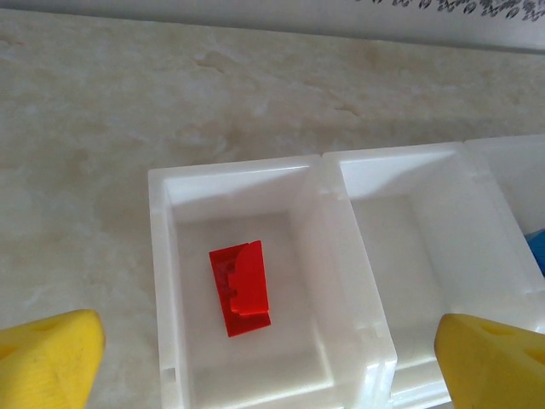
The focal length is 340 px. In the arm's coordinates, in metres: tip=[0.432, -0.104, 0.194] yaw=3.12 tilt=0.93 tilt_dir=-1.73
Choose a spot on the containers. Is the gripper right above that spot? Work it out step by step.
Containers: at (238, 167)
Going straight down, the gripper lands at: (226, 355)
Gap right in the picture ≈ -0.004 m
Gap up in the picture ≈ 0.115 m
Picture right, in the arm's axes = (cos(yaw), sin(yaw)) = (cos(3.12), sin(3.12)) = (-1.000, 0.022)
Picture up, in the arm's axes = (-sin(yaw), cos(yaw)) = (-0.022, -1.000)
Move = gap right * picture right + gap up * picture up = -0.004 * (-1.000, 0.022) + 0.115 * (-0.022, -1.000) = (0.001, -0.115) m
Goal = tip + move = (0.432, -0.104) + (0.001, -0.115) = (0.433, -0.219) m
Length of the move = sqrt(0.001^2 + (-0.115)^2) = 0.115 m
Lined up (within 0.02 m)? 0.115 >= 0.02, so no
